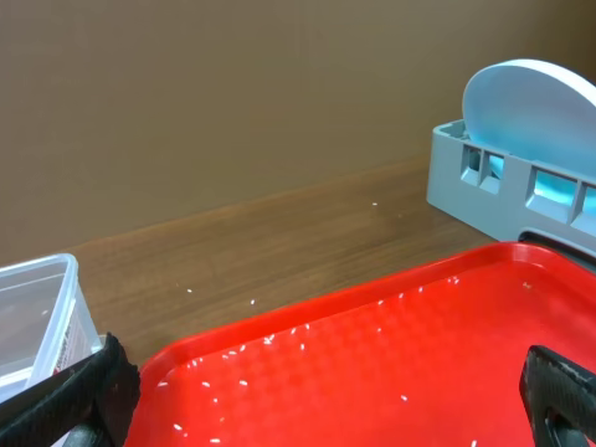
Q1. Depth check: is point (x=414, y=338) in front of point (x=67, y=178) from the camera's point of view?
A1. Yes.

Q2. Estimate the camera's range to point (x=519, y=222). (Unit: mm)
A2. ~412 millimeters.

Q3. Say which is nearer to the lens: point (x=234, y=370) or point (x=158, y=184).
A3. Point (x=234, y=370).

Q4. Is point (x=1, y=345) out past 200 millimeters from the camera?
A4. Yes.

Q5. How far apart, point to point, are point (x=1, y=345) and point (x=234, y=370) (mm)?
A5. ~193 millimeters.

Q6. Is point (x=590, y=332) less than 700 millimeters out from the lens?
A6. Yes.

